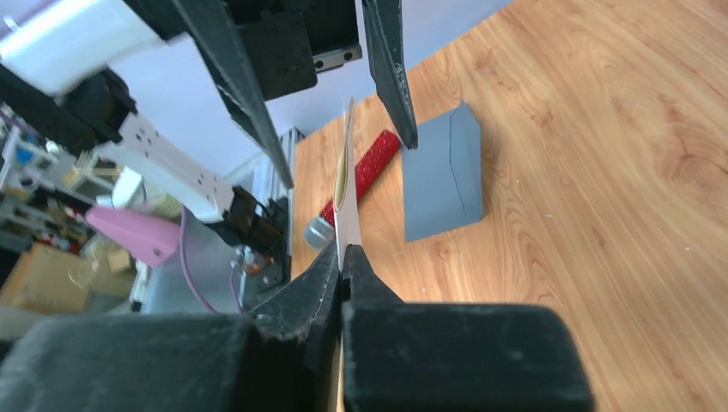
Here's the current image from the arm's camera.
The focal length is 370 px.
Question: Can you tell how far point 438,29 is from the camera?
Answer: ~72.9 centimeters

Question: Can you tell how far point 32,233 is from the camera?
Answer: ~289.8 centimeters

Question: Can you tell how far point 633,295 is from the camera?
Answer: ~34.2 centimeters

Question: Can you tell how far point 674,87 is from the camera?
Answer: ~41.2 centimeters

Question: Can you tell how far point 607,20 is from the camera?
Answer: ~51.1 centimeters

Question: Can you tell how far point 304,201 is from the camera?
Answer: ~73.0 centimeters

